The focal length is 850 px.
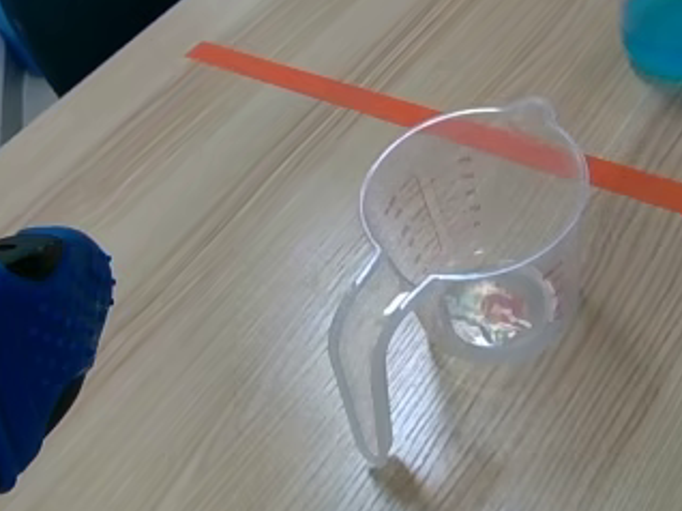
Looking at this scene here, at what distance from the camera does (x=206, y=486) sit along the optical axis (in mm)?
385

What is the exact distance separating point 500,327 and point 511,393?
0.118 feet

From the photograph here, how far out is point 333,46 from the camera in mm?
584

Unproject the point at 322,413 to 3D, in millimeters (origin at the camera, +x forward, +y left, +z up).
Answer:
(393, 8, -73)

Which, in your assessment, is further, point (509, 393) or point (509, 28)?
point (509, 28)

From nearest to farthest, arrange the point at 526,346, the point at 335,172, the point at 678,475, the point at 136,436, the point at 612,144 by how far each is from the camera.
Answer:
the point at 678,475, the point at 526,346, the point at 136,436, the point at 612,144, the point at 335,172

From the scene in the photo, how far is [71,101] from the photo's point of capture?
0.624m

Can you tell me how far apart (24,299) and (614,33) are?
1.613 feet

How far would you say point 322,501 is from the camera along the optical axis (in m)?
0.364

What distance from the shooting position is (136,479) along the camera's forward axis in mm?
397

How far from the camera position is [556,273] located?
0.338 m

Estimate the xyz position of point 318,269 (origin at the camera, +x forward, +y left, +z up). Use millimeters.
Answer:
(453, 12, -7)

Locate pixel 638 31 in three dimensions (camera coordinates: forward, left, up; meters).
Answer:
(0.460, -0.166, 0.125)

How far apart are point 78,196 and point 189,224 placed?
0.306ft

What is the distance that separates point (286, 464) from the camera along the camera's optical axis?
0.381m

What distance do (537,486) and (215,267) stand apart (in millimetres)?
218

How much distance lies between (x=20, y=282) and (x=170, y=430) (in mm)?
330

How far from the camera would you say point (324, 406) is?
0.395 meters

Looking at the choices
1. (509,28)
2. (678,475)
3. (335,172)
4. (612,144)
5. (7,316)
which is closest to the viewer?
(7,316)

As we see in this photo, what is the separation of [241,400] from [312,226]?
0.112 metres

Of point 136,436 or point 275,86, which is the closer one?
point 136,436

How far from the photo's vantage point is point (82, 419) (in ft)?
1.404

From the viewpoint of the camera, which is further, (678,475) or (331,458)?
(331,458)
